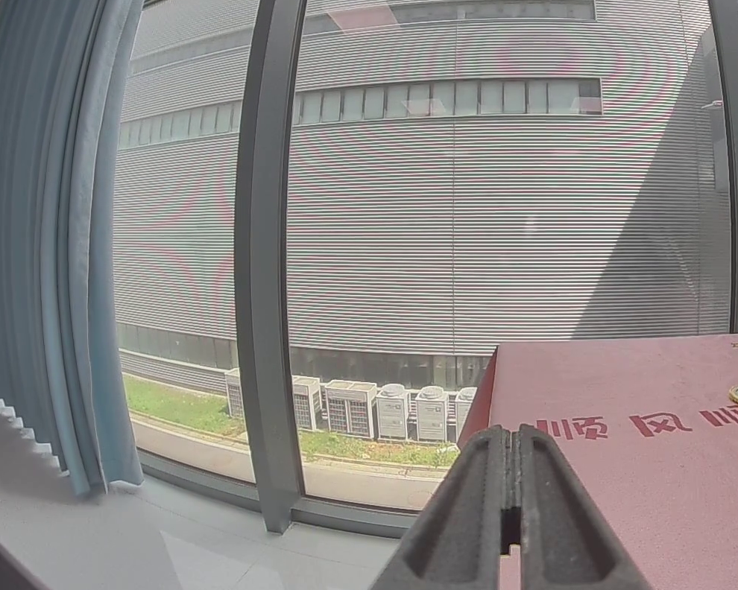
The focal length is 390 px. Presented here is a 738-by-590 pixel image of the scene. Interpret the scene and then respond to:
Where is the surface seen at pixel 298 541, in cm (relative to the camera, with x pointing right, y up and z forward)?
(-25.1, -74.7, 113.9)

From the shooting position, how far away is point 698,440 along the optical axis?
9.51 inches

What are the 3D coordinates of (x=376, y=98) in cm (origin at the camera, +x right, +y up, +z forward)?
(-0.1, 59.2, 111.0)

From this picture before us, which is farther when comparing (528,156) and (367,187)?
(367,187)

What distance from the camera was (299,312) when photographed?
4.215 ft

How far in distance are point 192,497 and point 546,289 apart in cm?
141.8

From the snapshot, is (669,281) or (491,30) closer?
(669,281)

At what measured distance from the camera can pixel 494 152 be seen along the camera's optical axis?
100.6cm

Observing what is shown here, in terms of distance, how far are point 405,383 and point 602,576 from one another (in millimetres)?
1170

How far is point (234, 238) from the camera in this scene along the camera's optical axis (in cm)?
113.8

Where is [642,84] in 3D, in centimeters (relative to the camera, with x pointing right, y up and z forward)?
(75.9, 60.9, 82.1)

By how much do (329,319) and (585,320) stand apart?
770 mm

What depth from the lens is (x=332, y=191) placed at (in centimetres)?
119.4

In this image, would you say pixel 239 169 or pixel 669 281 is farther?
pixel 239 169

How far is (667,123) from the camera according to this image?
2.662 ft

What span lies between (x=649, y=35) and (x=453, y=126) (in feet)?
2.257

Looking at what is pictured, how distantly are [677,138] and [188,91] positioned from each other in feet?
5.477

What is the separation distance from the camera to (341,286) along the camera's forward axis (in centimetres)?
122.1

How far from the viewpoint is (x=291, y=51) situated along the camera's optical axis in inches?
46.00

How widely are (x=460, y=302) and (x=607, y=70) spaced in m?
0.826

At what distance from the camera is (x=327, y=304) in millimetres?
1245
